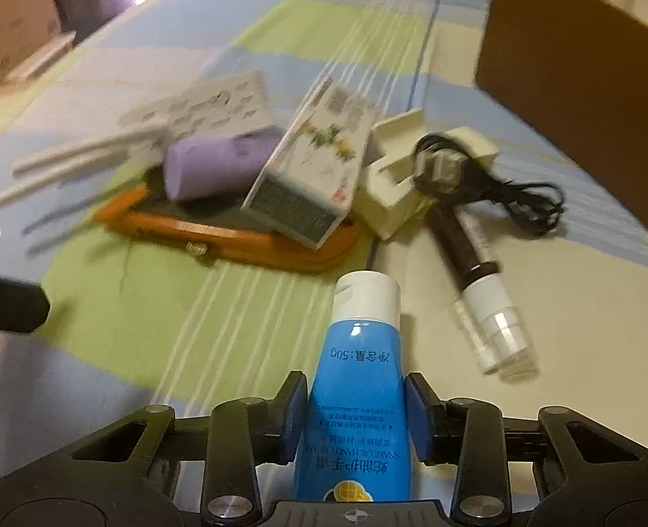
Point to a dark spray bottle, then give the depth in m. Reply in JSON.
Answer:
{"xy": [478, 284], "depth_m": 0.180}

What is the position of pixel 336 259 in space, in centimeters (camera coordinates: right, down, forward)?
(0.6, -0.2, 20.6)

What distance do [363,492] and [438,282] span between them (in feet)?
0.39

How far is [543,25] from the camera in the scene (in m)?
0.23

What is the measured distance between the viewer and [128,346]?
0.607 feet

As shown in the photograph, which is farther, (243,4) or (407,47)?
(243,4)

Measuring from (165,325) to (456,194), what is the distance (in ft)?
0.49

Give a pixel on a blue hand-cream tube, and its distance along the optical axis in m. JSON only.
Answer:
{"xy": [359, 388], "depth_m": 0.129}

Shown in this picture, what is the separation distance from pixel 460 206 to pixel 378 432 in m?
0.12

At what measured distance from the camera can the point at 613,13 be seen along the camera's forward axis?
0.17 metres

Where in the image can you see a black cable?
[505,186]

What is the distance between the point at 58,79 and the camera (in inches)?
13.79

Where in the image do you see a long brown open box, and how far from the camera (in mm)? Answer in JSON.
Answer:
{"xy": [644, 123], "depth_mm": 193}

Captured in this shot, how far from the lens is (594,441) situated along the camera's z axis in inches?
2.71

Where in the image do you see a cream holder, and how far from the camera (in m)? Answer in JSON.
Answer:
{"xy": [403, 181], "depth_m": 0.209}

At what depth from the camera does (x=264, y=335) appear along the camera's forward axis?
0.19 metres

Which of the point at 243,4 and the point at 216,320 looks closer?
the point at 216,320

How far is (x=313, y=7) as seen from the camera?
41.8cm

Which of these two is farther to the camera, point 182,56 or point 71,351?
point 182,56

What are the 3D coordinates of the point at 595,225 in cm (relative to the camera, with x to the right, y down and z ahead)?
(16.5, -2.5, 22.6)

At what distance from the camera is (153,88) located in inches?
12.55

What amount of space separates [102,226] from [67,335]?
7.0cm
